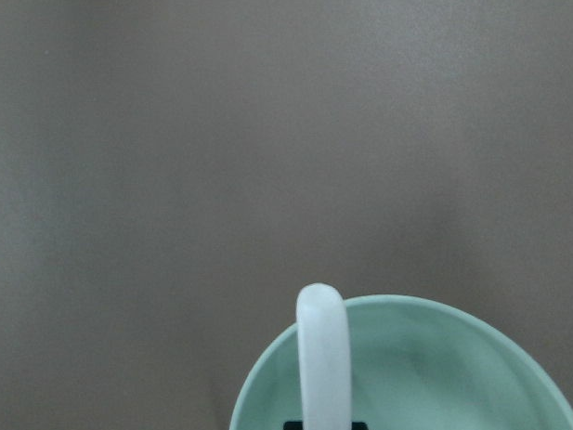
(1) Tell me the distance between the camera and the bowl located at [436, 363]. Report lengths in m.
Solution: ~0.202 metres
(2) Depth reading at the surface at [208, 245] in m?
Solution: ~0.257 metres
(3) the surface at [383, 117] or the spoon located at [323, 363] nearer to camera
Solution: the spoon located at [323, 363]
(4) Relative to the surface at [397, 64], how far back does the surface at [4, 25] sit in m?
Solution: ~0.090 metres
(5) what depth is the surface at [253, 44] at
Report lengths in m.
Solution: ~0.269 metres
